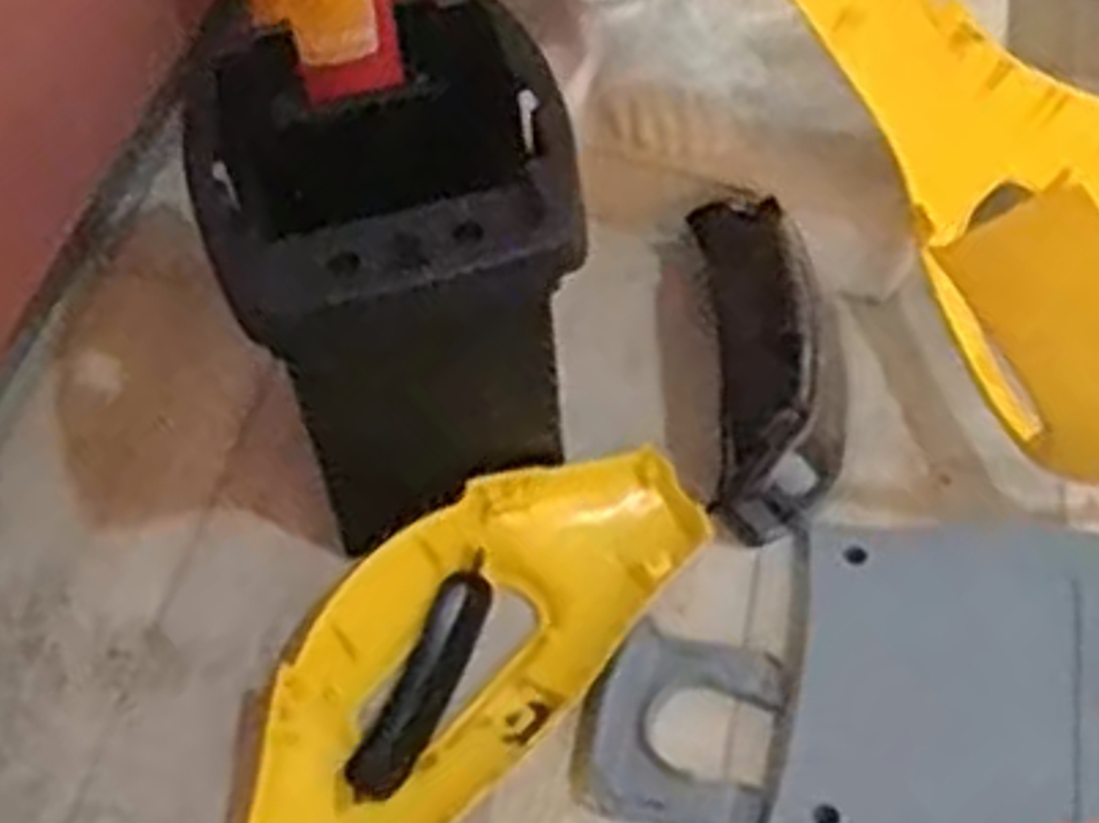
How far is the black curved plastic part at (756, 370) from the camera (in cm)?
110.6
